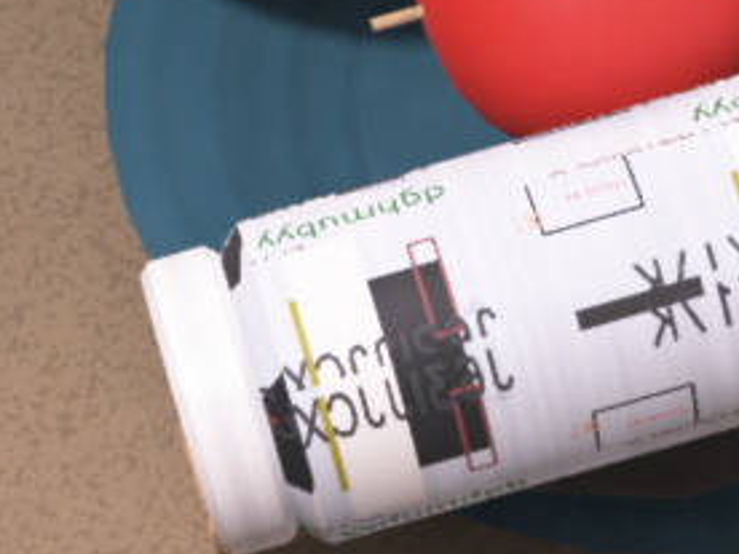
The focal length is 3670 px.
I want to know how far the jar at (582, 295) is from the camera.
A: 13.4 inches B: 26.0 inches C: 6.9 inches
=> B
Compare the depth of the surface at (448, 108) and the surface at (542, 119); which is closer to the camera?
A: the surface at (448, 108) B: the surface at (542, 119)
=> B
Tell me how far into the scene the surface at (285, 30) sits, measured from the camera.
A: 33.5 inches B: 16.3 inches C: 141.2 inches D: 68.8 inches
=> A
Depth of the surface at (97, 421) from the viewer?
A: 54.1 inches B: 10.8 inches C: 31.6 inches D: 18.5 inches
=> C
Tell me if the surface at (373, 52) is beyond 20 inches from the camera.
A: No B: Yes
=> B
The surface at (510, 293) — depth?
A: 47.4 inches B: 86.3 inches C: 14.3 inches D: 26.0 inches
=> D
